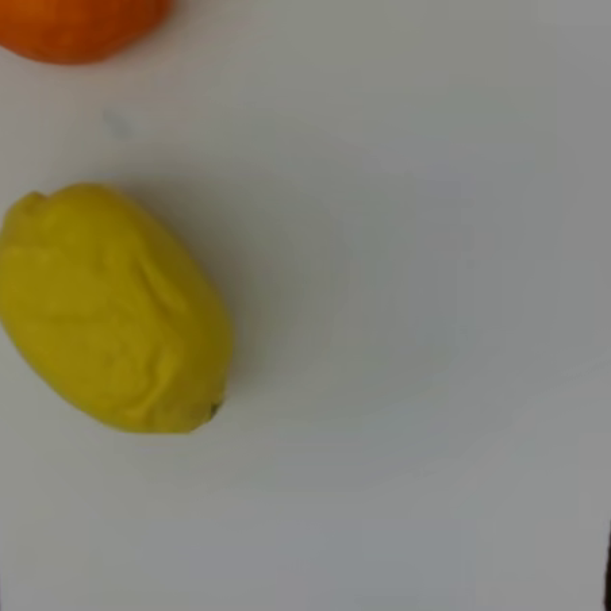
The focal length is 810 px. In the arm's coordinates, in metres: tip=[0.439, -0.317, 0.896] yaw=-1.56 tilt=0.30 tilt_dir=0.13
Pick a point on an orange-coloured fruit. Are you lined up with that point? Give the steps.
Orange-coloured fruit: at (66, 33)
Spot straight below the gripper: (303, 374)
Gap right in the image ≈ -0.067 m
Gap up in the image ≈ 0.105 m
Image right, in the arm's axes = (cos(yaw), sin(yaw)) = (cos(-1.56), sin(-1.56)) = (0.011, -1.000)
Image up, in the arm's axes = (-sin(yaw), cos(yaw)) = (1.000, 0.011)
Move = gap right × image right + gap up × image up = -0.067 × (0.011, -1.000) + 0.105 × (1.000, 0.011) = (0.104, 0.068) m
Goal = tip + move = (0.439, -0.317) + (0.104, 0.068) = (0.543, -0.249) m
Distance to move = √(0.104² + 0.068²) = 0.124 m
Lined up (within 0.02 m)? 0.124 ≥ 0.02, so no
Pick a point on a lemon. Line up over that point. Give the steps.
Lemon: at (100, 296)
Spot straight below the gripper: (303, 374)
Gap right in the image ≈ -0.056 m
Gap up in the image ≈ 0.031 m
Image right, in the arm's axes = (cos(yaw), sin(yaw)) = (cos(-1.56), sin(-1.56)) = (0.011, -1.000)
Image up, in the arm's axes = (-sin(yaw), cos(yaw)) = (1.000, 0.011)
Move = gap right × image right + gap up × image up = -0.056 × (0.011, -1.000) + 0.031 × (1.000, 0.011) = (0.030, 0.056) m
Goal = tip + move = (0.439, -0.317) + (0.030, 0.056) = (0.469, -0.261) m
Distance to move = √(0.030² + 0.056²) = 0.064 m
Lined up before moving (within 0.02 m)? 0.064 ≥ 0.02, so no
